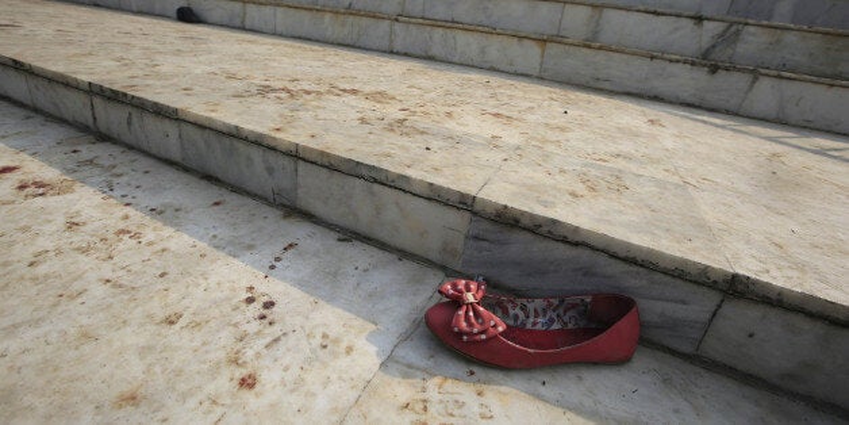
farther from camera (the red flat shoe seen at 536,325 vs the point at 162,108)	the point at 162,108
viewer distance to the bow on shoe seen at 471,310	489 mm
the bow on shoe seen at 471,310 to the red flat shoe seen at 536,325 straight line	102 mm
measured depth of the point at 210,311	510 mm
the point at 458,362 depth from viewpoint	488 mm
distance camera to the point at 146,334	476 mm
